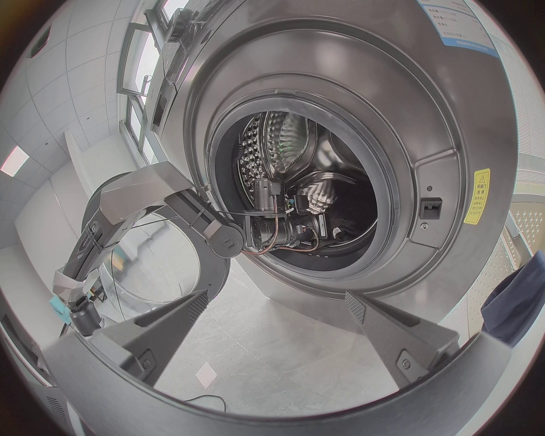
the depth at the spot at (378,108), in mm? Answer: 84 millimeters.
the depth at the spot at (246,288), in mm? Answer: 715 millimeters.
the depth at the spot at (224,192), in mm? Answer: 303 millimeters.
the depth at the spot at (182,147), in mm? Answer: 265 millimeters.
